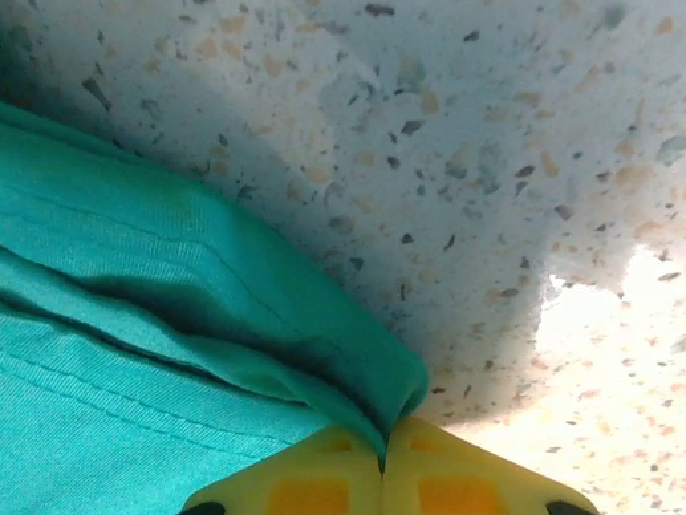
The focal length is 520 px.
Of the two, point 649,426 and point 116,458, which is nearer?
point 649,426

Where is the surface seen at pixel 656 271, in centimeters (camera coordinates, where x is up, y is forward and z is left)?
(-0.2, 7.0, -4.4)

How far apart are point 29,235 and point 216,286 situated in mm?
30

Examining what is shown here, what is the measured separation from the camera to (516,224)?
0.232ft

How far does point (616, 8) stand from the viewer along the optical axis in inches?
2.16

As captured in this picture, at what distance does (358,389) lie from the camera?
86 mm

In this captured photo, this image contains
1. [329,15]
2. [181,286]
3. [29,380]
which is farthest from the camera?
[29,380]

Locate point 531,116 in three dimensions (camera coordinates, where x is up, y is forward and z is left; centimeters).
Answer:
(1.8, 6.3, -2.3)

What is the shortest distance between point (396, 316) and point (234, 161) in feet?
0.113

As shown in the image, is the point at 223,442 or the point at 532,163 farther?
the point at 223,442

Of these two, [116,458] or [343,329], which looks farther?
[116,458]

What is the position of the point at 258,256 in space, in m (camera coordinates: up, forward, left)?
(0.000, 0.077, 0.012)

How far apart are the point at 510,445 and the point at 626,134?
59 mm

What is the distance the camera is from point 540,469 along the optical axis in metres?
0.094

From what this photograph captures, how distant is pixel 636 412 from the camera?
0.271 ft

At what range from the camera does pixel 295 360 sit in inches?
3.40

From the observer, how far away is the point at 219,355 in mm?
86

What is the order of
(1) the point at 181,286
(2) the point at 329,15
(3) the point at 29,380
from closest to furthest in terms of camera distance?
(2) the point at 329,15
(1) the point at 181,286
(3) the point at 29,380

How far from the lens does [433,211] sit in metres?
0.072

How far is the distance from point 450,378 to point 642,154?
4.6 centimetres

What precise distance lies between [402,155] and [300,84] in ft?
0.053

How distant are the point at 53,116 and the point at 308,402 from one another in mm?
58

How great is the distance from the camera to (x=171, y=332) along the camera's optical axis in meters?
0.087
